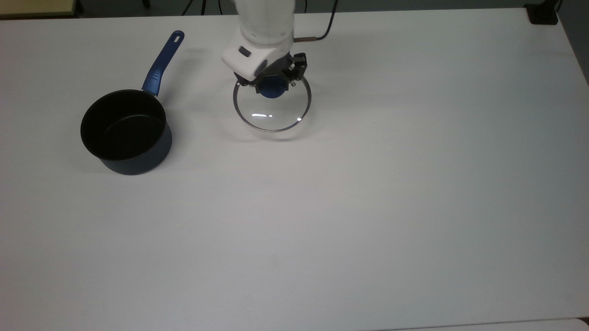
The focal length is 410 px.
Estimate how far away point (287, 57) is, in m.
0.726
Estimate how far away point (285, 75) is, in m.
0.793
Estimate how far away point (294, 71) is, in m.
0.822
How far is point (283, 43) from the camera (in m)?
0.652
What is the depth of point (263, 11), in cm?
56.6
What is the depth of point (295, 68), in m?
0.821
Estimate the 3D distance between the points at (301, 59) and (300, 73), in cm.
3.6
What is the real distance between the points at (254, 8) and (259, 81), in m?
0.246
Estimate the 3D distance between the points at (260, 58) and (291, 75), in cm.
17.8
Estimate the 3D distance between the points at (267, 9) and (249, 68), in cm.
11.3
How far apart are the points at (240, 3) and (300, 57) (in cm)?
22.3
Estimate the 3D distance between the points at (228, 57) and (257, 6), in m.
0.124
